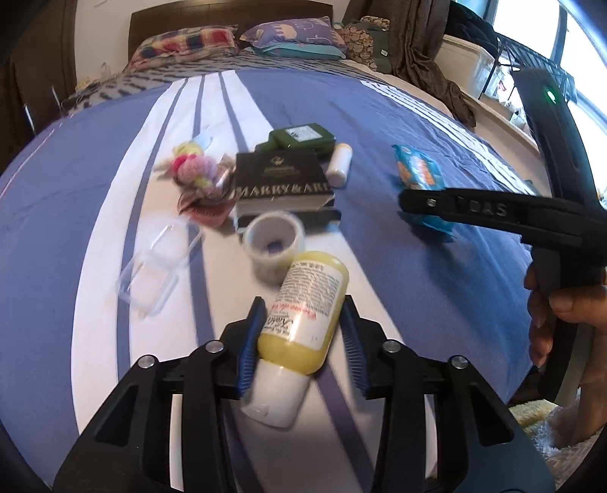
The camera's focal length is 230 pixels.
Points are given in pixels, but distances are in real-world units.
Q: distance between the spot at column 490, row 133 and the spot at column 433, row 163? Reply in plain English.
The Euclidean distance from the spot at column 490, row 133 to the spot at column 433, row 163 measures 102.9 cm.
What's the camera depth reading for the spot at column 463, row 132? Reply in plain English.
The depth of the spot at column 463, row 132 is 53.1 cm.
At what distance from the camera does the spot at column 374, row 135 appear? Reply in plain English.
From where the picture was taken, the spot at column 374, row 135 is about 30.6 cm away.
Which is more close to camera, the spot at column 310, row 446 or the spot at column 198, row 242? Reply in plain English.
Comparing how far the spot at column 310, row 446 and the spot at column 198, row 242 are from the camera, the nearer is the spot at column 310, row 446.
So how far away from us is the spot at column 433, row 163 in this picture? Reply in plain English.
From the look of it, the spot at column 433, row 163 is 18.9 cm from the camera.
Along the viewing direction, how far away is the spot at column 137, row 267? Reply in plain English.
From where the picture was taken, the spot at column 137, row 267 is about 12.6 cm away.
